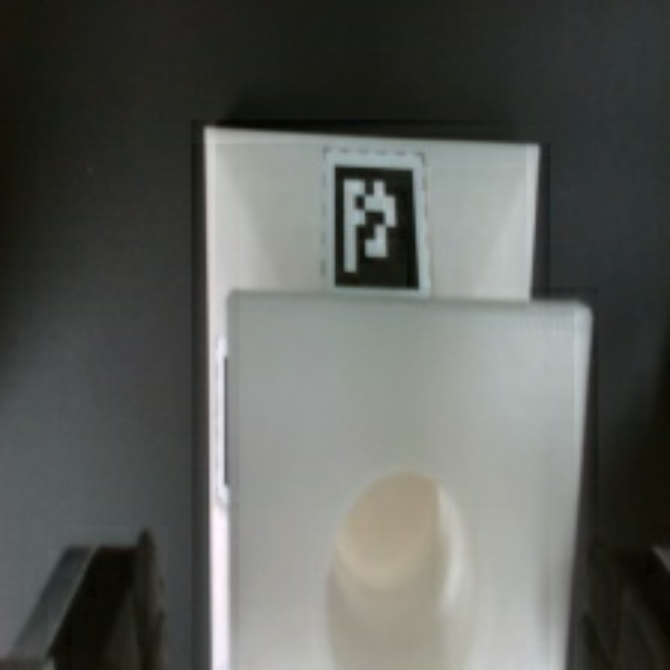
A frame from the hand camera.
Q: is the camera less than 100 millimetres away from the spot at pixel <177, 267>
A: No.
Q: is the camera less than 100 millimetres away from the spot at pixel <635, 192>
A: No.
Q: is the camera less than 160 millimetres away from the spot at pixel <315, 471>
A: Yes.
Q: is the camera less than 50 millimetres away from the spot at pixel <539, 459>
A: No.
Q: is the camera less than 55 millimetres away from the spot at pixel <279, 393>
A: No.
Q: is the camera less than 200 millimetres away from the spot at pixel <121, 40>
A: Yes.
